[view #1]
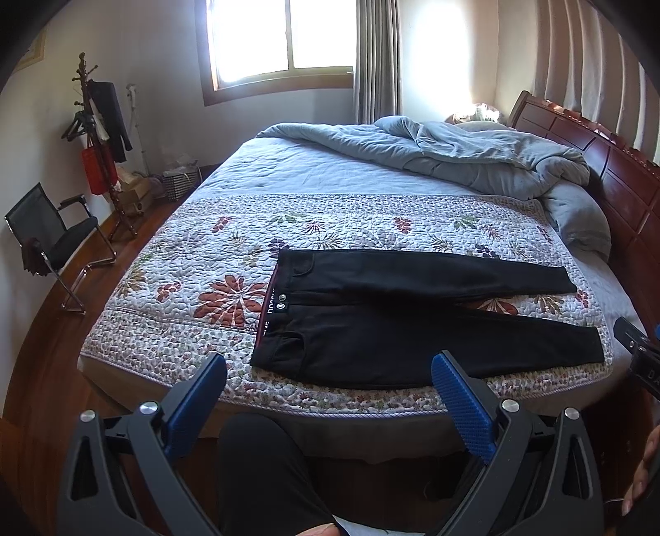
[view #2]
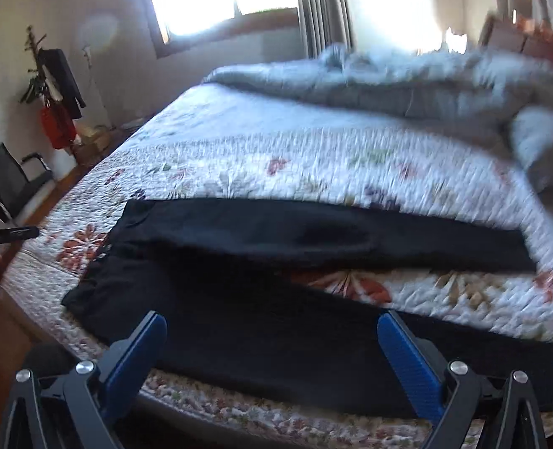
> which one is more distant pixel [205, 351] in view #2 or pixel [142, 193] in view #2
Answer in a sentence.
Of the pair pixel [205, 351] in view #2 and pixel [142, 193] in view #2, the one farther out is pixel [142, 193] in view #2.
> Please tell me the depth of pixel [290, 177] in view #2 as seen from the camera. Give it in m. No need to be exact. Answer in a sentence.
Along the camera's viewing axis, pixel [290, 177] in view #2 is 0.53 metres out.
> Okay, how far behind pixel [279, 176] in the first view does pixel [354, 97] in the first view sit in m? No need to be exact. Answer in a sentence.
The depth offset of pixel [354, 97] in the first view relative to pixel [279, 176] in the first view is 0.55 metres.
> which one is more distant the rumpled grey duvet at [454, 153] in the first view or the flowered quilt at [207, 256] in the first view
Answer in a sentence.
Of the rumpled grey duvet at [454, 153] in the first view and the flowered quilt at [207, 256] in the first view, the one farther from the camera is the rumpled grey duvet.
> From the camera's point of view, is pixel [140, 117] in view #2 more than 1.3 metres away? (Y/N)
Y
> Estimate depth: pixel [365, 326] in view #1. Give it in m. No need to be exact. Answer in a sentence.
The camera is separated from pixel [365, 326] in view #1 by 0.49 metres.
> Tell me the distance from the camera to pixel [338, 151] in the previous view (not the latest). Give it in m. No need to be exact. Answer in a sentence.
Seen from the camera, pixel [338, 151] in the previous view (not the latest) lies at a depth of 1.31 metres.
